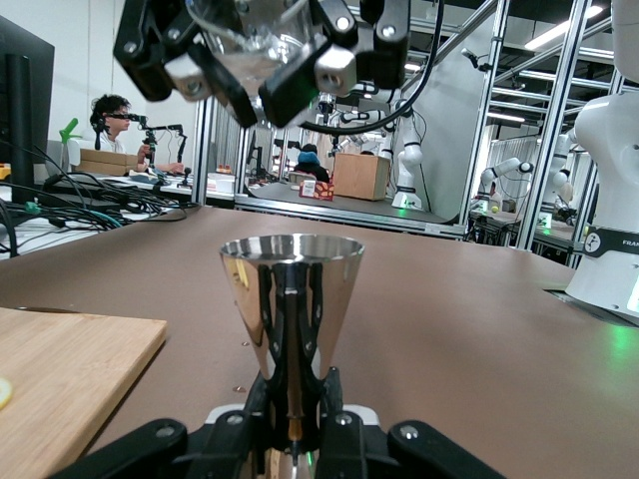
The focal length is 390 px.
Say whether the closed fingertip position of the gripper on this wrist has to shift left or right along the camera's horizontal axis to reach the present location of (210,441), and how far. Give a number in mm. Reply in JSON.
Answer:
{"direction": "left", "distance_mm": 21}

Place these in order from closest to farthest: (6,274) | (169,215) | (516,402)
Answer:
(516,402) → (6,274) → (169,215)

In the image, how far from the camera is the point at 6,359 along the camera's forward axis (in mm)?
279

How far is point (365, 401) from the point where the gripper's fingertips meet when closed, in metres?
0.18

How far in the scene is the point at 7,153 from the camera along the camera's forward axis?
2.862 ft

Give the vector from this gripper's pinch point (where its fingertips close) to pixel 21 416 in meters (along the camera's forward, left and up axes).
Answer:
(0.061, 0.166, -0.039)

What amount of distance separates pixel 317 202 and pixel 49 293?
5.777ft

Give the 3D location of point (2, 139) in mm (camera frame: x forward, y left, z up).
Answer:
(859, 717, 234)

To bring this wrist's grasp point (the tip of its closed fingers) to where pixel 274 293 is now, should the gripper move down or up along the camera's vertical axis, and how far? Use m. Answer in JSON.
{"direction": "up", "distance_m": 0.048}

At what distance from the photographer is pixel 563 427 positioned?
1.054 feet

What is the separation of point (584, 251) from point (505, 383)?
0.49m

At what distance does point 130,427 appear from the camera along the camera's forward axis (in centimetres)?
25.3

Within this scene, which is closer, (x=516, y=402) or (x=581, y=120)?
(x=516, y=402)

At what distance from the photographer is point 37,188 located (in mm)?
873

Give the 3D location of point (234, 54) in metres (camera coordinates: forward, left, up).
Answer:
(0.241, 0.056, 0.119)

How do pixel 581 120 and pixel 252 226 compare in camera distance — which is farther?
pixel 252 226

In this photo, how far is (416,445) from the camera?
103mm

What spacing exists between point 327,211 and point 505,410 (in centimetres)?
162.7

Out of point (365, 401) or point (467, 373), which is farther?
point (467, 373)

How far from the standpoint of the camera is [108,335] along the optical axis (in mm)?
334

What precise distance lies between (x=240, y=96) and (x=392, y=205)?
2.46m

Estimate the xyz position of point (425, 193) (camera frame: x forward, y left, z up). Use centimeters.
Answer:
(264.2, -70.4, 34.6)

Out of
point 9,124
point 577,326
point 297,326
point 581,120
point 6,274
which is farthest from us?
point 9,124

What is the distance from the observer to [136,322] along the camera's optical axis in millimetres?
365

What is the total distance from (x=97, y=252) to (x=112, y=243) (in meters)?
0.07

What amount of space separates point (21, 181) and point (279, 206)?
114.4 centimetres

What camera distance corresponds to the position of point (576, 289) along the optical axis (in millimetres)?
746
